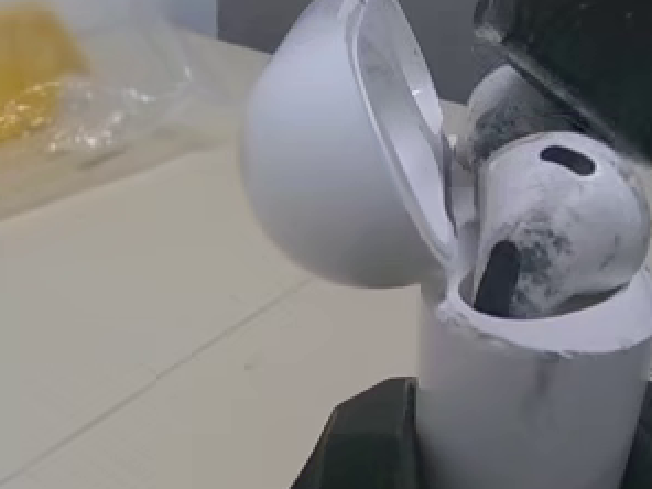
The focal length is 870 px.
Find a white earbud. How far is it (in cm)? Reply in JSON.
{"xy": [562, 208], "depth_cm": 6.7}
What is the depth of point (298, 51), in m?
0.068
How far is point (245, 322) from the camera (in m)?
0.377
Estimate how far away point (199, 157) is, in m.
0.530
